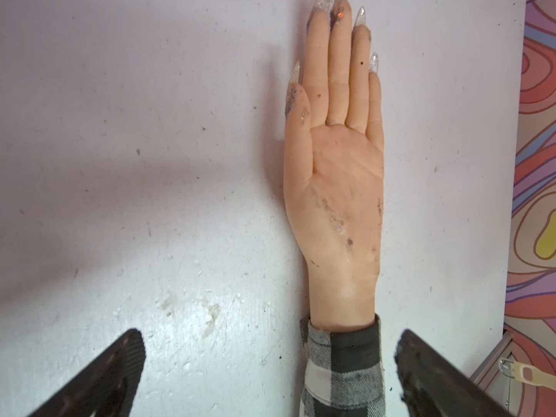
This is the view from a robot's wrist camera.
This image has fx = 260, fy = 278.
the plaid sleeve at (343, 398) up/down offset (gripper frame) - down 3.5 inches
the plaid sleeve lateral side relative to the gripper - right
gripper advance to level with the plaid sleeve - 1.1 inches
